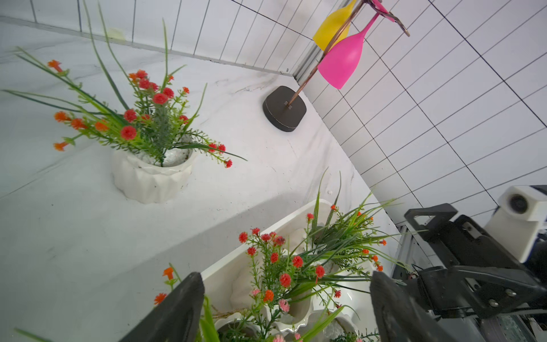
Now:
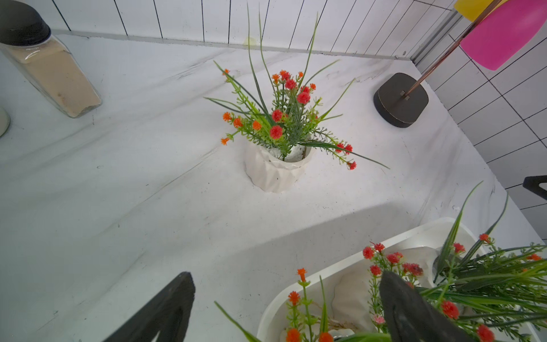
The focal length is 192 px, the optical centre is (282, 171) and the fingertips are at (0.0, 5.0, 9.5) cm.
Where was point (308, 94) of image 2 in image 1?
[170, 95]
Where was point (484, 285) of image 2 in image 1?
[336, 242]
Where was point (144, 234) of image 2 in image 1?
out of view
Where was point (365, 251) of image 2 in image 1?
[240, 236]
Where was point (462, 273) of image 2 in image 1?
[326, 239]
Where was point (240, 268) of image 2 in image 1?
[114, 296]
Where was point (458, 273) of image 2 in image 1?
[323, 239]
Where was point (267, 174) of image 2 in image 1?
[141, 183]
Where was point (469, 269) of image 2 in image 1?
[330, 234]
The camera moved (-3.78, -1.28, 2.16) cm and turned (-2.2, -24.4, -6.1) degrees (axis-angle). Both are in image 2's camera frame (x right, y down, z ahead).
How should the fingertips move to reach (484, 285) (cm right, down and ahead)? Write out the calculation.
In image 1: (336, 242)
Lens distortion: small
Without the rotation = (336, 242) rotated by (2.2, 24.4, 6.1) degrees = (431, 261)
Shift in x = 431 - 484 = -53 px
Pixels from centre = 431 - 282 = 149 px
Depth = (focal length * move right - pixels from centre * move ahead) / shift = (192 * (-3.78) - 149 * 2.16) / (-53) = (-725.76 - 321.84) / (-53) = -1047.6 / (-53) = 19.8 cm
Right of the camera ≈ 20.8 cm
Down from the camera ≈ 11.0 cm
From the fingertips = (right, down, depth) - fingertips = (20.8, 11.0, 19.8) - (0.0, 5.0, 9.5) = (20.8, 6.0, 10.3) cm
Between the fingers? no
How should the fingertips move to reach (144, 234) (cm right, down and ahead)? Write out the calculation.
In image 1: out of view, so can't triangulate
Depth by eye ≈ 22.2 cm
Right of the camera ≈ -16.0 cm
Down from the camera ≈ 6.8 cm
From the fingertips = (right, down, depth) - fingertips = (-16.0, 6.8, 22.2) - (0.0, 5.0, 9.5) = (-16.0, 1.8, 12.7) cm
Between the fingers? no
